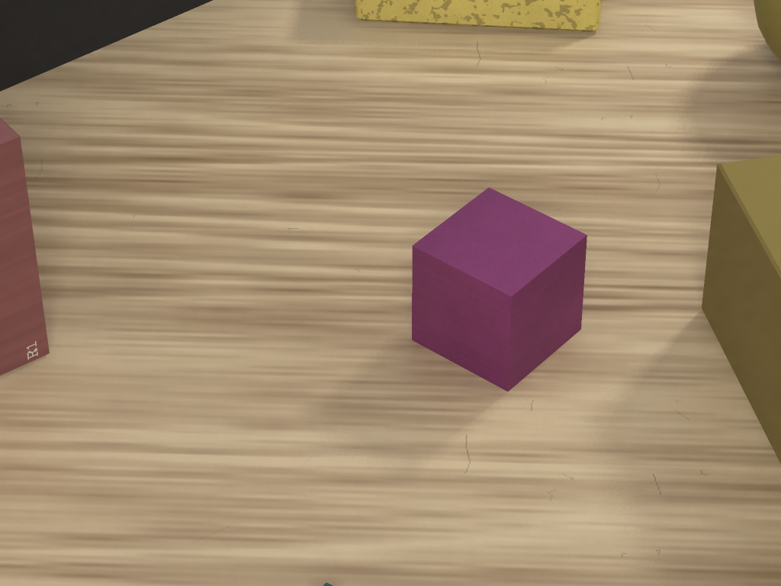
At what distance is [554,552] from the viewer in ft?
1.98

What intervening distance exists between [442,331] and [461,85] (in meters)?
0.14

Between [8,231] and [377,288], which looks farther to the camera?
[377,288]

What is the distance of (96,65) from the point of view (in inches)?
30.73

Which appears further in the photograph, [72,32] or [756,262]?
[72,32]

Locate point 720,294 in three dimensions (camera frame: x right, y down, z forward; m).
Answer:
(0.096, 0.000, 0.658)

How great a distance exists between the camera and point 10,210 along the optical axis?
626mm

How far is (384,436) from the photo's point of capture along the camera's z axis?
2.091 feet

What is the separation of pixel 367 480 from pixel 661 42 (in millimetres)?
238

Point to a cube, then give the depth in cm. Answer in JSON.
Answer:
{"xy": [498, 288], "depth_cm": 63.1}

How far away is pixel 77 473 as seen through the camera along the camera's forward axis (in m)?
0.63

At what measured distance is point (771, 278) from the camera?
61.2 cm

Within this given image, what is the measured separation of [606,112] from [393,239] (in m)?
0.10

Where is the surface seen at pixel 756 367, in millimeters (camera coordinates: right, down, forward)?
(103, 21, 635)

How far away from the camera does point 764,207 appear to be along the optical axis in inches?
24.71

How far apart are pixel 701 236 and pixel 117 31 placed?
222mm

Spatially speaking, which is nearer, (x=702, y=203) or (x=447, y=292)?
(x=447, y=292)

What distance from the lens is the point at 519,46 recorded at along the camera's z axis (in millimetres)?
788
